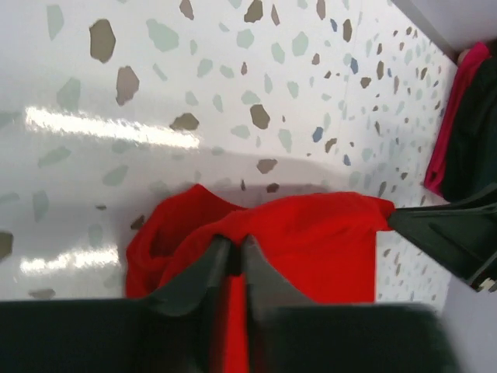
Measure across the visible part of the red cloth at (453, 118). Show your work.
Real size ≈ 22.5 cm
Edges: (430, 189), (480, 42)
Apparent size = √((480 − 430)² + (189 − 42)²) = 155 px
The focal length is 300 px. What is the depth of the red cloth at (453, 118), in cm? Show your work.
Depth = focal length × real size / apparent size = 300 × 22.5 / 155 = 43.5 cm
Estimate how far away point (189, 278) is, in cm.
9.0
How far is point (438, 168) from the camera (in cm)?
44.6
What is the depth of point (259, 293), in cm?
7.8
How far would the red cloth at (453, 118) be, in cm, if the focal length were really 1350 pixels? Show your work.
Depth = focal length × real size / apparent size = 1350 × 22.5 / 155 = 196.0 cm
